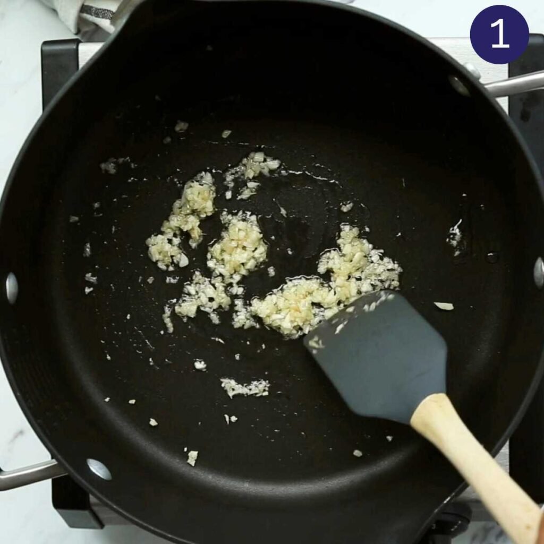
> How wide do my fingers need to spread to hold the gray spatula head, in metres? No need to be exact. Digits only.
0.07
